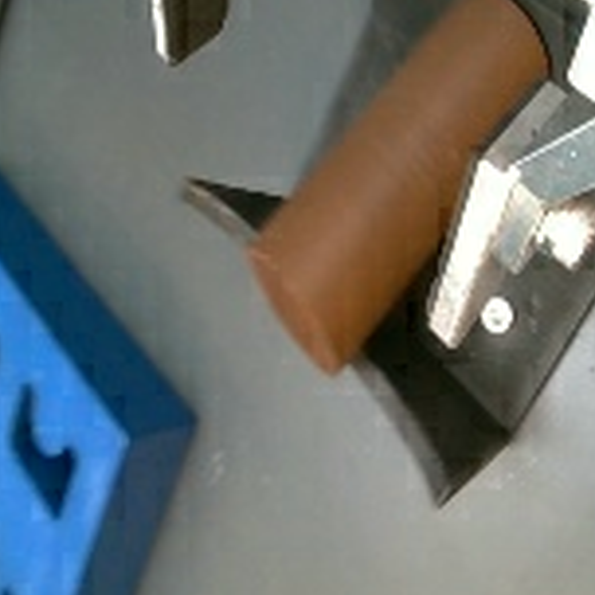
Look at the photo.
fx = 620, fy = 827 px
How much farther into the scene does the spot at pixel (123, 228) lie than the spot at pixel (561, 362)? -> My estimate is 0.119 metres.
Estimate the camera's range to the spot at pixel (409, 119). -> Close to 0.184 metres.
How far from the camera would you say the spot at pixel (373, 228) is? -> It's about 0.176 metres away.
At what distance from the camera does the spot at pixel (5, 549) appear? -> The depth is 0.323 metres.
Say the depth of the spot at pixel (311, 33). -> I'd estimate 0.278 metres.
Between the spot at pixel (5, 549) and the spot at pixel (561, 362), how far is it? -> Looks like 0.283 metres.
